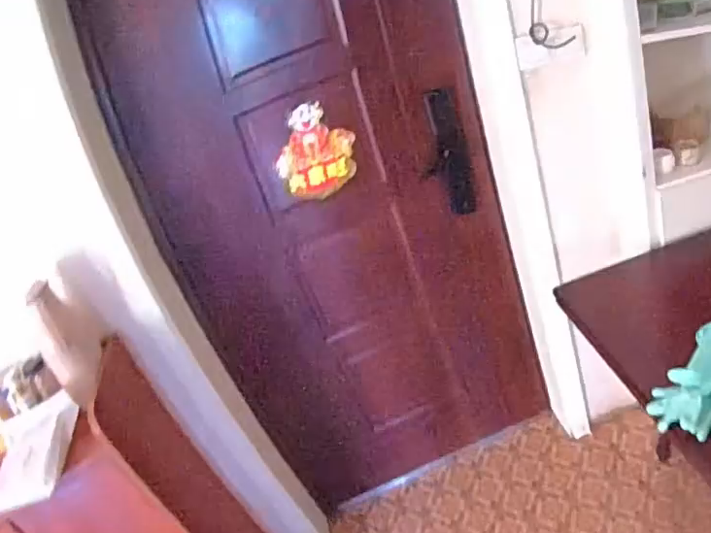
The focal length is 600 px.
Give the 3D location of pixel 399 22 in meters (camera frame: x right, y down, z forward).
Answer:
(0.068, -0.653, 1.542)

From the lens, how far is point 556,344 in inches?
75.23

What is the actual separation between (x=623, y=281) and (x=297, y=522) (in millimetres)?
1395

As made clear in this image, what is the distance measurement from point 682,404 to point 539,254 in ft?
2.863

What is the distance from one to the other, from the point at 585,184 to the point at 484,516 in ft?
3.805

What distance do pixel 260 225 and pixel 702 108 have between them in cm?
142.5

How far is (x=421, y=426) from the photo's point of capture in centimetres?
216.1

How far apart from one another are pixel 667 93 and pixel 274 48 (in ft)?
4.295

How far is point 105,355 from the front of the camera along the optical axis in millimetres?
1399

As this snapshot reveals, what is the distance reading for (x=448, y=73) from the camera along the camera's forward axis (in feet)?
5.251

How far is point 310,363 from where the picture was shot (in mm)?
1922

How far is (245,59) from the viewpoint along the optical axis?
1.507 m

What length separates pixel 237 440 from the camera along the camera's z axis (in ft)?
6.089

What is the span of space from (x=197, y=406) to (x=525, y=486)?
3.756 feet

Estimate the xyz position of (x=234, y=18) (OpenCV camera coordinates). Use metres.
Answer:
(-0.373, -0.639, 1.481)

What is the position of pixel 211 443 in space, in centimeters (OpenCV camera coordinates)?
(-46.3, 49.4, 173.7)

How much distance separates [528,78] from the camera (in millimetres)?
1479

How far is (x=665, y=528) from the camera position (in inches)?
62.30
